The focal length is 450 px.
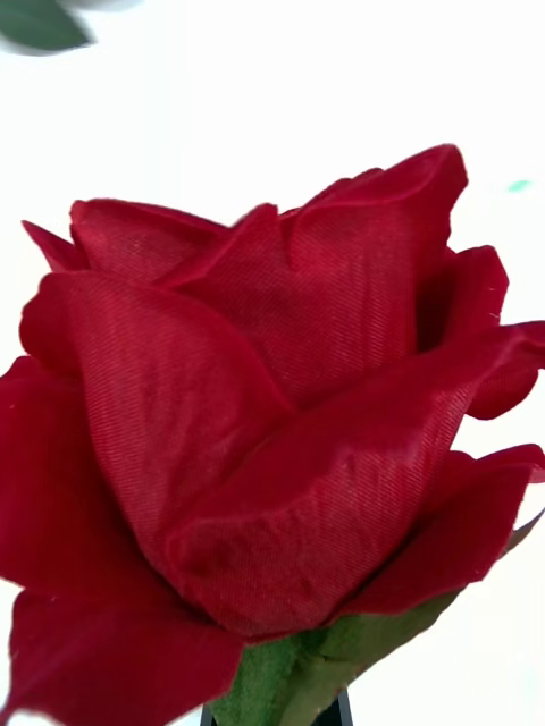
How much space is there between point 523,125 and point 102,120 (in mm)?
227

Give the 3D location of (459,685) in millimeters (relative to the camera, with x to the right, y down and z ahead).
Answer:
(112, 187, 256)

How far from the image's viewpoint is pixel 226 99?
23.6cm

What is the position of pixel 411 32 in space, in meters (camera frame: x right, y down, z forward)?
(0.077, -0.178, 0.235)

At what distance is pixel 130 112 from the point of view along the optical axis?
0.23 meters

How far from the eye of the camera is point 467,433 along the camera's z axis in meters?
0.25

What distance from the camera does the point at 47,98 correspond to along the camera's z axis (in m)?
0.23

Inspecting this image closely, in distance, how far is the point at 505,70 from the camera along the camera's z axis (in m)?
0.24

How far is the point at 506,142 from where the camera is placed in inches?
9.43

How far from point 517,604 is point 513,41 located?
0.31 m

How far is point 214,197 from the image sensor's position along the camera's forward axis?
0.24 m

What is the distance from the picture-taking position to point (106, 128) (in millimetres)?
236

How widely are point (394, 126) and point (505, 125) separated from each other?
0.06 metres

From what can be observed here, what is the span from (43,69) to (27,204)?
0.07m

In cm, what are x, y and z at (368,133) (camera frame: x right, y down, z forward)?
(5.5, -12.5, 23.9)

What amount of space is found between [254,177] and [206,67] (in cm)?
6.3

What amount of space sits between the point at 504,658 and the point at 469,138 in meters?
0.29

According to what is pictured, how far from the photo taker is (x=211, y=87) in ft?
0.77
